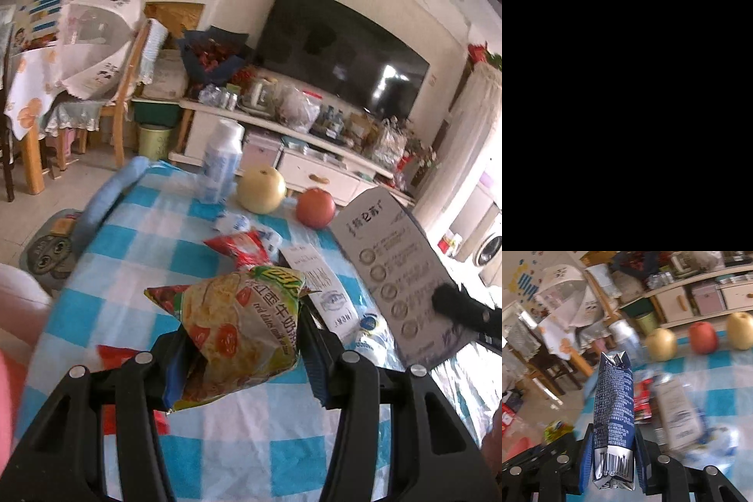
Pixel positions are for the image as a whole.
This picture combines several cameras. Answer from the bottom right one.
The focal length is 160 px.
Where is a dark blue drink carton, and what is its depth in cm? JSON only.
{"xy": [614, 409], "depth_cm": 11.3}
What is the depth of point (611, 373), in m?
0.136
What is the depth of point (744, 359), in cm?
24.1
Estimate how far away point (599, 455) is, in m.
0.096
